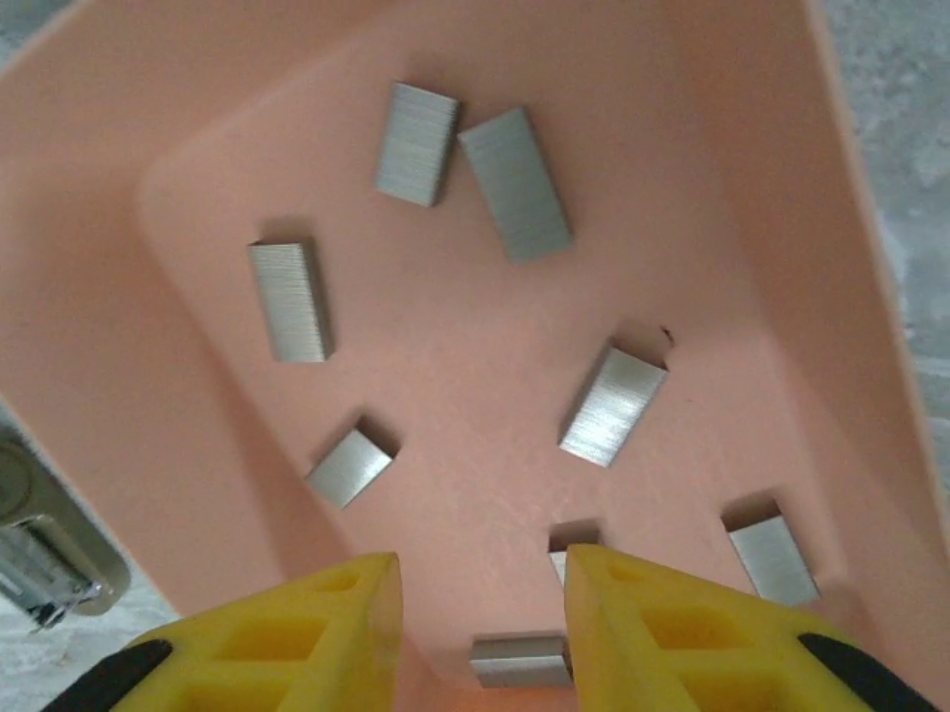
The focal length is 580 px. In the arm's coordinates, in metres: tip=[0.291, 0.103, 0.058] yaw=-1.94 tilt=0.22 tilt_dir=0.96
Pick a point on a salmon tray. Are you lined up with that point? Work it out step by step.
Salmon tray: pixel (89, 297)
Spot straight below the gripper: (522, 440)
Gap right in the picture ≈ -0.079 m
Gap up in the picture ≈ 0.039 m
Picture right, in the arm's axes = (cos(yaw), sin(yaw)) = (cos(-1.94), sin(-1.94)) = (-0.361, -0.933)
Picture up, in the arm's axes = (-sin(yaw), cos(yaw)) = (0.933, -0.361)
Move = gap right × picture right + gap up × picture up = -0.079 × (-0.361, -0.933) + 0.039 × (0.933, -0.361) = (0.065, 0.060) m
Goal = tip + move = (0.291, 0.103) + (0.065, 0.060) = (0.356, 0.163) m
Distance to move = √(0.065² + 0.060²) = 0.088 m
Lined up (within 0.02 m)? 0.088 ≥ 0.02, so no
